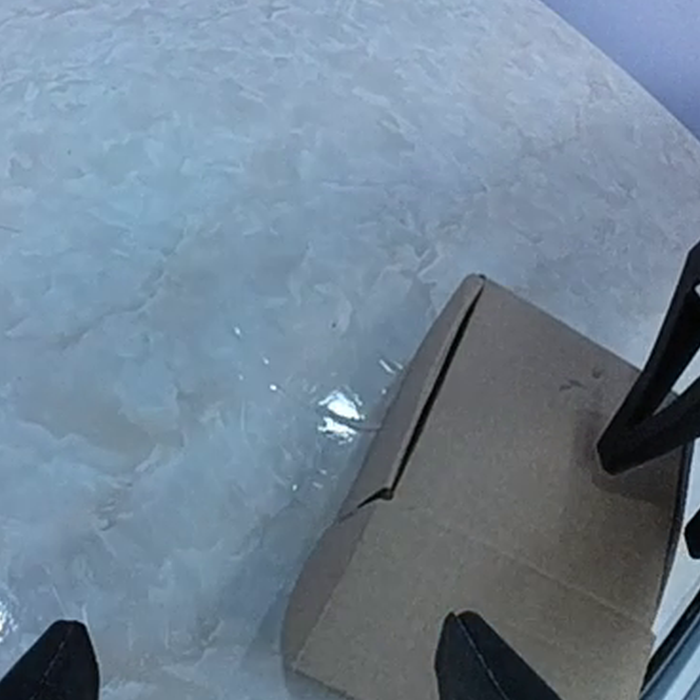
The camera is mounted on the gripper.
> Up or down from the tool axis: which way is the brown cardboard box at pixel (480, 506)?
It's down in the gripper's frame.
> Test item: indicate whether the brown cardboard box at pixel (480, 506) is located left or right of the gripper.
The answer is right.
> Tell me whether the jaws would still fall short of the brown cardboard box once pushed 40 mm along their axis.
Yes.
